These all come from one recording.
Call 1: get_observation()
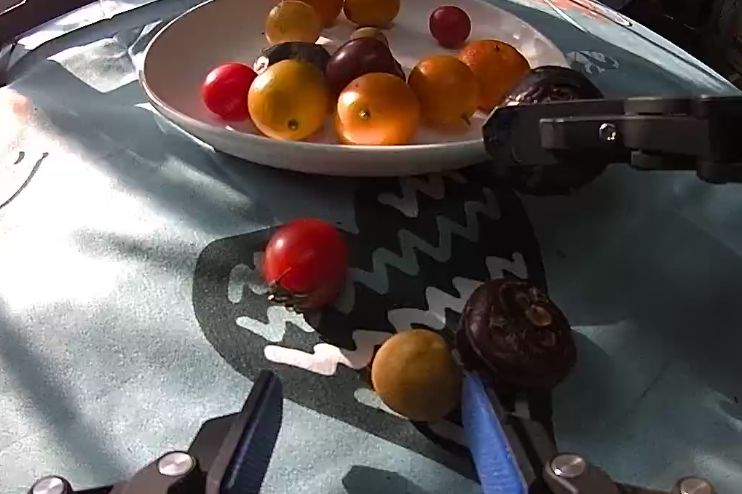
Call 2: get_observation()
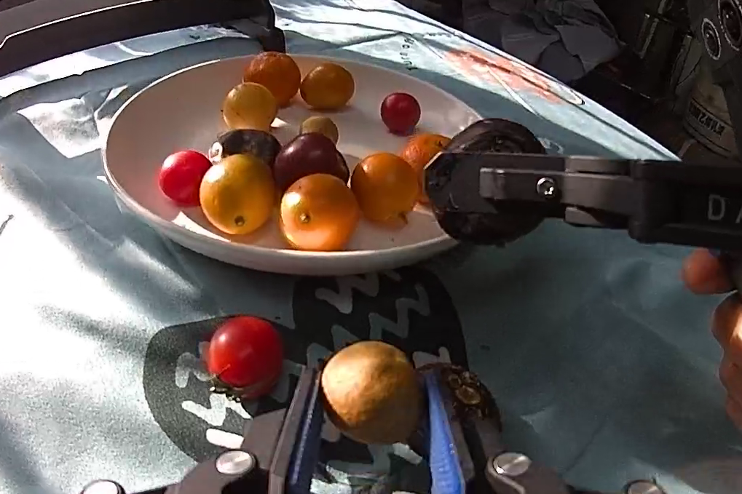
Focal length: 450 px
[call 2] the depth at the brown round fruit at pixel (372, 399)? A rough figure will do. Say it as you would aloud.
Eleven centimetres
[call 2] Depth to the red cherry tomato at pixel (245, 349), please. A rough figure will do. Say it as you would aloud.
Sixteen centimetres
